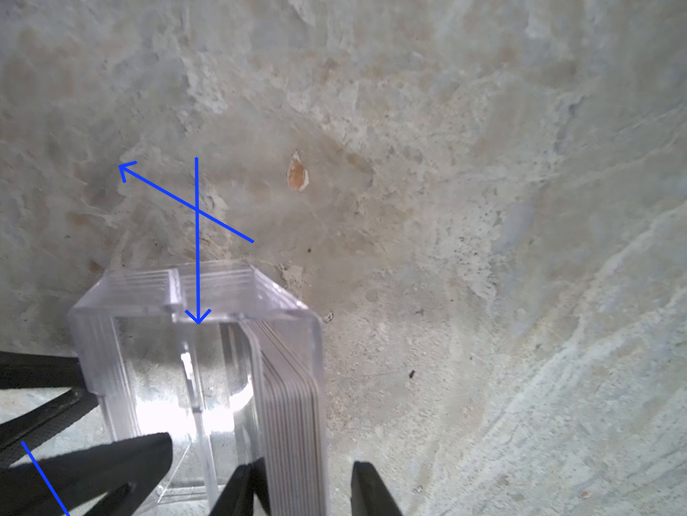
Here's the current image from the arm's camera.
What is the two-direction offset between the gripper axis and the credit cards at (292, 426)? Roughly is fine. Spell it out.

zero centimetres to the left, three centimetres up

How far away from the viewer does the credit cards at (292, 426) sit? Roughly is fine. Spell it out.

seven centimetres

